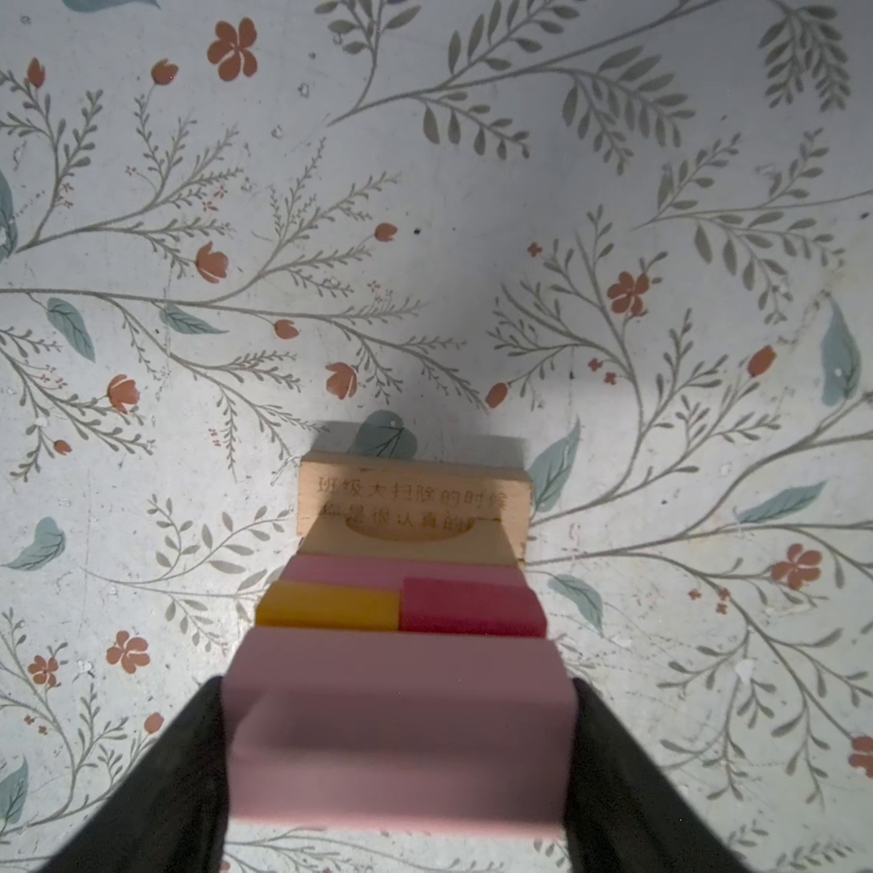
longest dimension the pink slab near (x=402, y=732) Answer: Probably 0.058m.
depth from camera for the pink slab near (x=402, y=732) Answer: I'd say 0.082m.
